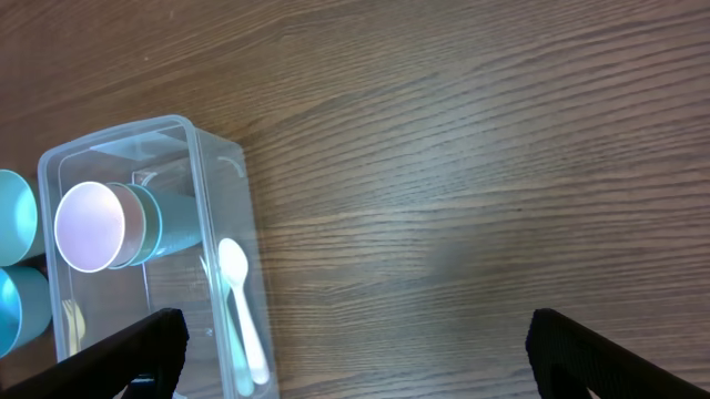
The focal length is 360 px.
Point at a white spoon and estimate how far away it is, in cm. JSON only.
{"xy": [233, 258], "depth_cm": 40.1}
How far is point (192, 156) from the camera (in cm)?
30.8
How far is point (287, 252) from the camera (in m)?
0.384
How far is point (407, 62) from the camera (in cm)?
35.1
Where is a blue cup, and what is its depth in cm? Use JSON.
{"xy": [26, 309], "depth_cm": 43.3}
